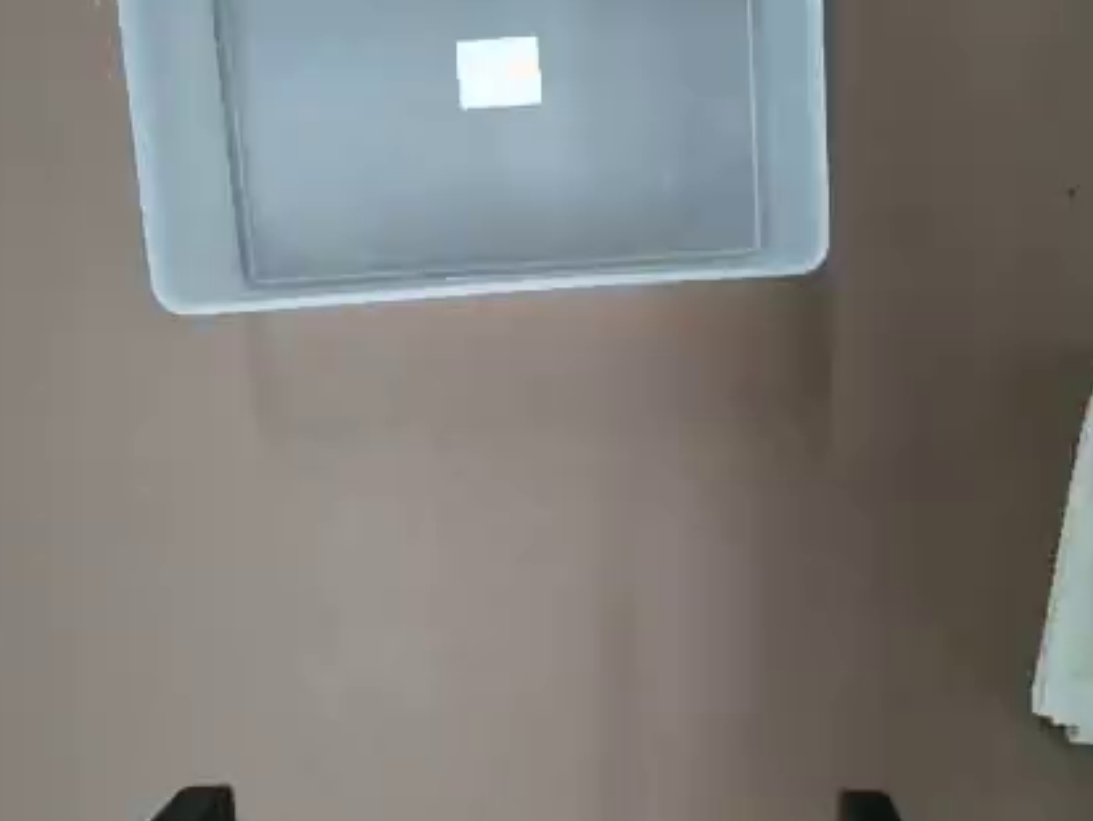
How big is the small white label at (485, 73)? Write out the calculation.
Actual size: about 4.5 cm
Endpoints: (457, 75), (539, 70)
Size in the image = sqrt((539 - 457)^2 + (75 - 70)^2) = 82 px
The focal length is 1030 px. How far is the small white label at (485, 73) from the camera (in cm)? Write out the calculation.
Distance = focal length * actual size / size in the image = 1030 * 4.5 / 82 = 56.5 cm
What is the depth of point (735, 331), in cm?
59.0
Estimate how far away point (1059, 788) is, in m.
0.637
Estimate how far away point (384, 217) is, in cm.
57.9
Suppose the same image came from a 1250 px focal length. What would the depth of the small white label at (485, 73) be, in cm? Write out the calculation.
Distance = focal length * actual size / size in the image = 1250 * 4.5 / 82 = 68.6 cm
